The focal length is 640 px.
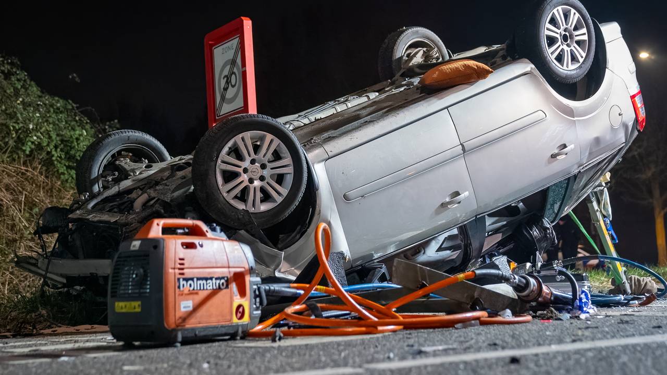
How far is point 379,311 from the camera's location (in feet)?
11.6

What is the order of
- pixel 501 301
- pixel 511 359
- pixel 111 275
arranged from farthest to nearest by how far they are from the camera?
pixel 501 301
pixel 111 275
pixel 511 359

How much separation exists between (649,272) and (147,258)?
3.90 metres

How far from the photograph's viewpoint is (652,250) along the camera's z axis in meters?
18.4

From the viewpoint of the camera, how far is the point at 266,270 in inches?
165

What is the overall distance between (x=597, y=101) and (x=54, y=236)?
21.0ft

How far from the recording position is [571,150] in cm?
510

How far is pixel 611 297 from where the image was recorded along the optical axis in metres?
4.75

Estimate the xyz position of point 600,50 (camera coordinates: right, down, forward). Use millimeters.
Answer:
(2242, -1153, 5391)

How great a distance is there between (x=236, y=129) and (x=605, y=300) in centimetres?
297

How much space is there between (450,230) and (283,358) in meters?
2.78

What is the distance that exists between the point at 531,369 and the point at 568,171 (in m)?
3.39

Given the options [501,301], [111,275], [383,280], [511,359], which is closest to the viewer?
[511,359]

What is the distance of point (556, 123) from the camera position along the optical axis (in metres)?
5.00

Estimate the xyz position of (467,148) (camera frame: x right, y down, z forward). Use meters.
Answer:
(0.98, -0.28, 4.70)

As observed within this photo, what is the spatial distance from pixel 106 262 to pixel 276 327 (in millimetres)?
1250

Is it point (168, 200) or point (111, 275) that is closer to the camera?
point (111, 275)

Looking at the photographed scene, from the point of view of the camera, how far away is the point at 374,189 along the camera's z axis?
445cm

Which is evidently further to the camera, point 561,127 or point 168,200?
point 561,127

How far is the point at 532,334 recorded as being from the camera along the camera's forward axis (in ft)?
9.79

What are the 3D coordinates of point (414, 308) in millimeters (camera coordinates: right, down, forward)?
(513, 766, 4062)

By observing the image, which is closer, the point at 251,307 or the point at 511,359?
the point at 511,359

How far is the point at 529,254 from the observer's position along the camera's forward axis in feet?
18.4
